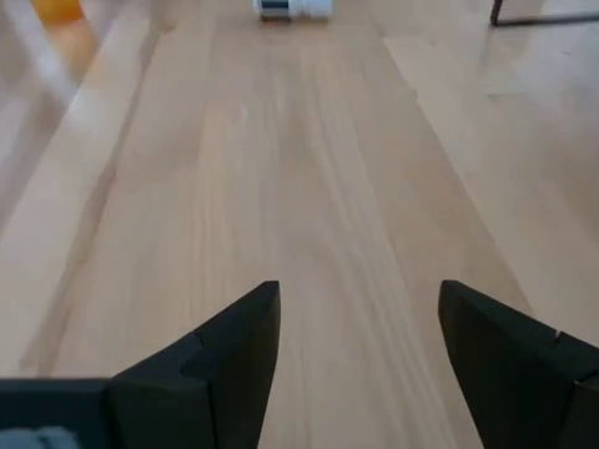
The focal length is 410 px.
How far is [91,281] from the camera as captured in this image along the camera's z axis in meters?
0.18

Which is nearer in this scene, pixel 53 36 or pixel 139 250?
pixel 139 250

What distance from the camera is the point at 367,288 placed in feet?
0.56

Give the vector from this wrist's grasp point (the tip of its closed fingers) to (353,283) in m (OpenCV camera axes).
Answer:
(0.007, 0.006, 0.065)

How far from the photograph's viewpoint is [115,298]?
17.6 cm

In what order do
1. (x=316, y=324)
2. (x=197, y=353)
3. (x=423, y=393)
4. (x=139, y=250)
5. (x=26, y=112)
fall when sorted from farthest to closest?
(x=26, y=112)
(x=139, y=250)
(x=316, y=324)
(x=423, y=393)
(x=197, y=353)

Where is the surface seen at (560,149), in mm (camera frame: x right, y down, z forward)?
(151, -44, 226)

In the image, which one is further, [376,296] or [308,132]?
[308,132]

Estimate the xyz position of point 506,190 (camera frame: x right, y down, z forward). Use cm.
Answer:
(10.8, -1.8, 20.6)

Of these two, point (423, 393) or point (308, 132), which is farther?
point (308, 132)

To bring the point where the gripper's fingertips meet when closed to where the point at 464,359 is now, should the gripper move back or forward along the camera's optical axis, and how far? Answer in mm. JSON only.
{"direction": "back", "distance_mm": 20}

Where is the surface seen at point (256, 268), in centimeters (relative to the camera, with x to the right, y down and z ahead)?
(-1.9, 2.0, 18.2)

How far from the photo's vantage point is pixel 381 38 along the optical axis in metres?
0.34

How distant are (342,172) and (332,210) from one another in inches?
1.15

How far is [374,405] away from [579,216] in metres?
0.14

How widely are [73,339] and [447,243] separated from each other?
16.3 cm

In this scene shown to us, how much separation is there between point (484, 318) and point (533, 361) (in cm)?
1.6

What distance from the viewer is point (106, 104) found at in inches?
11.23

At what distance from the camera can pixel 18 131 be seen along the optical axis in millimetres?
268

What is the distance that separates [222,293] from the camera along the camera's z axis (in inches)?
6.86

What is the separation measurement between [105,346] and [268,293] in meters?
0.10

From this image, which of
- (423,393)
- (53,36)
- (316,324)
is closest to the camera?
(423,393)

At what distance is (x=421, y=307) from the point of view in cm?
16.4

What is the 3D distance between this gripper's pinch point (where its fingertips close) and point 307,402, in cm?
5.6

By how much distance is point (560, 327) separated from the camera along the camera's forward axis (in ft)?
0.50

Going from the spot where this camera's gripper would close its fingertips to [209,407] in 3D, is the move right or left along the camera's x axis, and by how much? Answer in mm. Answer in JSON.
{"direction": "left", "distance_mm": 29}

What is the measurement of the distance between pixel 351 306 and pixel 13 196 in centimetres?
19.1
